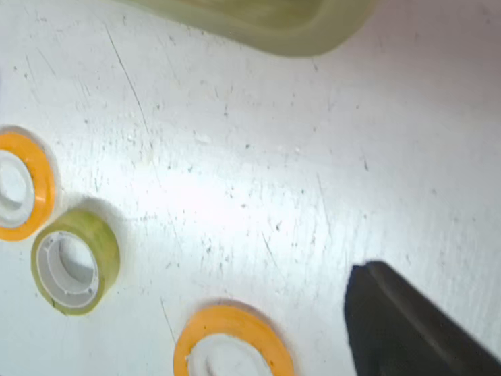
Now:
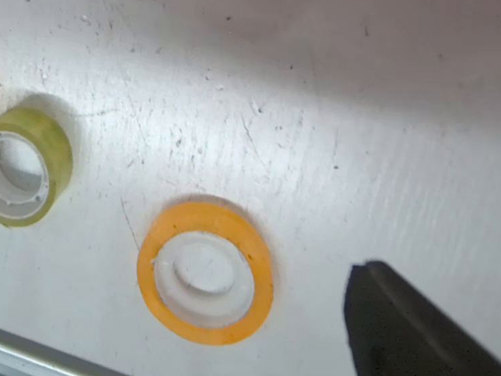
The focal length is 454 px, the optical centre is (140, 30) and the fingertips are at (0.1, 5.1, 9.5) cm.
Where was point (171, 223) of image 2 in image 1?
[203, 323]
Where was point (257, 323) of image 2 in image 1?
out of view
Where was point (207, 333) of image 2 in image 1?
out of view
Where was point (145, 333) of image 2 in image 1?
out of view
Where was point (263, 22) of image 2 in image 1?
[276, 151]
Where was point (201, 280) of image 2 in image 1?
out of view
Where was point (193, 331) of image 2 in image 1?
out of view
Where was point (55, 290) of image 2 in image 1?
out of view
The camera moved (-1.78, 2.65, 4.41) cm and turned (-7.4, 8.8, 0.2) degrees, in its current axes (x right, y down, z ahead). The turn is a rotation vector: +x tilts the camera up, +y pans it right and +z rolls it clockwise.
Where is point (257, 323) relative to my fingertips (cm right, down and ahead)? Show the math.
In image 1: out of view, so can't triangulate
Estimated depth ≈ 18.4 cm
Right of the camera ≈ 4.8 cm
Down from the camera ≈ 11.1 cm
From the fingertips = (right, down, depth) - fingertips = (4.8, 11.1, 18.4) - (0.1, 5.1, 9.5) = (4.7, 6.0, 8.9) cm
Would closing now pinch that exact spot? no
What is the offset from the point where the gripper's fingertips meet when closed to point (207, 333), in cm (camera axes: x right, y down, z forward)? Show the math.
In image 1: out of view, so can't triangulate
Estimated depth ≈ 18.9 cm
Right of the camera ≈ 2.8 cm
Down from the camera ≈ 11.8 cm
From the fingertips = (right, down, depth) - fingertips = (2.8, 11.8, 18.9) - (0.1, 5.1, 9.5) = (2.7, 6.7, 9.4) cm
Would closing now pinch that exact spot? no
